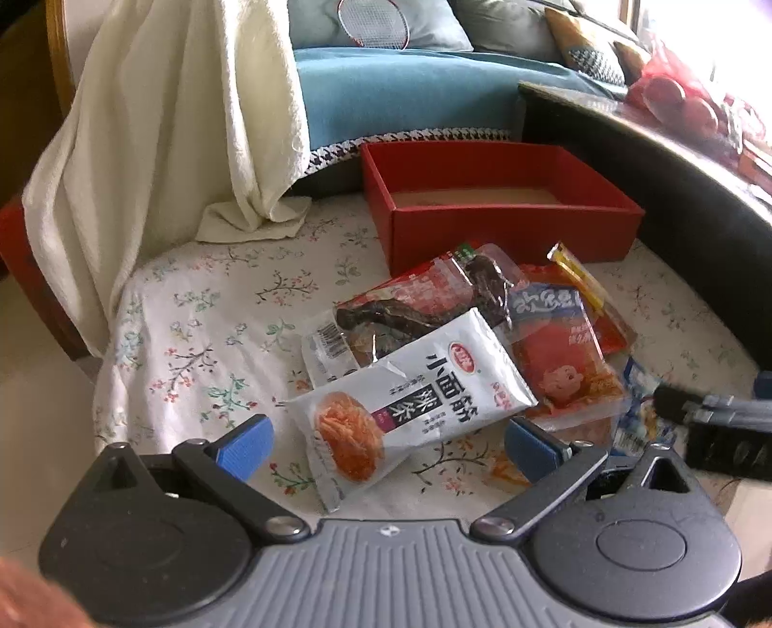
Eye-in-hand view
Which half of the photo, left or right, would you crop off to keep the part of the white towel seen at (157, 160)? right
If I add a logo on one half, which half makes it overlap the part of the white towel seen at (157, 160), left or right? left
